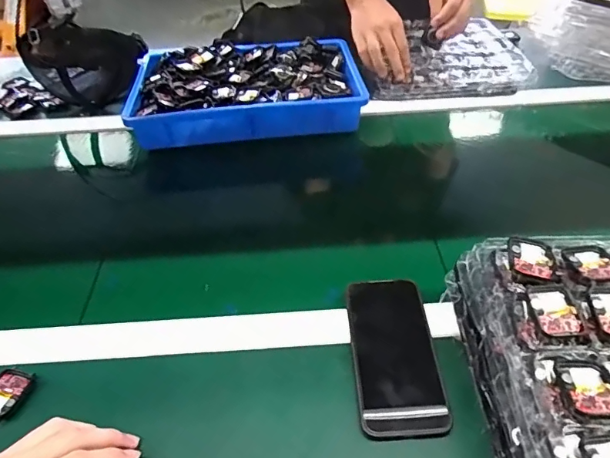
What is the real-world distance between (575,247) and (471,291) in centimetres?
9.7

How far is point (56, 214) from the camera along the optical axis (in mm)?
1137

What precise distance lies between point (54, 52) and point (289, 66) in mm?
420

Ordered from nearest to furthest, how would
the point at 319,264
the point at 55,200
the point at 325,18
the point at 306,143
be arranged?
the point at 319,264 < the point at 325,18 < the point at 55,200 < the point at 306,143

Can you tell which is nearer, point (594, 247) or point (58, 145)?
point (594, 247)

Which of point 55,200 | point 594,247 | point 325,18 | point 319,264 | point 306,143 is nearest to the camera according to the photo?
point 594,247

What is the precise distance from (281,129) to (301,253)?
0.256 metres

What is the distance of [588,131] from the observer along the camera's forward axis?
0.895 m

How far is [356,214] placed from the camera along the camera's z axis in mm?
1374

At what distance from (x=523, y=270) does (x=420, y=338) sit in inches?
4.85

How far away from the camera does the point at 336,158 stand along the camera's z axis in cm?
125.4

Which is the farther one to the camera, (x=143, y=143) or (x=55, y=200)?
(x=55, y=200)

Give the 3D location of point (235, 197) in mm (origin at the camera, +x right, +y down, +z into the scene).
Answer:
(-232, -106, 1551)

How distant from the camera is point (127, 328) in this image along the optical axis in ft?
1.681

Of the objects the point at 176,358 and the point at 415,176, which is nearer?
the point at 176,358

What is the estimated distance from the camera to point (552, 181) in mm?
1730

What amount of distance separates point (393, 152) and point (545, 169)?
0.832 m

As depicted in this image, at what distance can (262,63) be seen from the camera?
82.1cm

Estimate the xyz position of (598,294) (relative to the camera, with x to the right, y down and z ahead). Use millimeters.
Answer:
(233, 52, 370)

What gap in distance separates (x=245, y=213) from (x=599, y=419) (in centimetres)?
137.6

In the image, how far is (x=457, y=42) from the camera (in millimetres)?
908

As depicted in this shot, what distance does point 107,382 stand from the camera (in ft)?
1.459

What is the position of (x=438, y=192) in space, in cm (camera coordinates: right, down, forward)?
(39.3, -10.8, 137.0)
